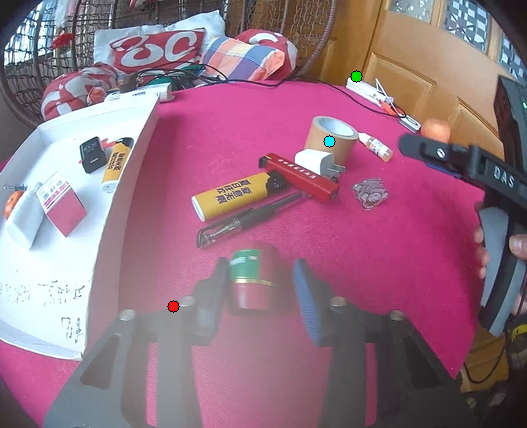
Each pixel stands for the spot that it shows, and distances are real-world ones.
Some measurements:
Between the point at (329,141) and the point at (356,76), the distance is 59.4 cm.
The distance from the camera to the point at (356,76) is 52.0 cm.
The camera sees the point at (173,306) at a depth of 6.7 cm.
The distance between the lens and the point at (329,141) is 17.6 cm.
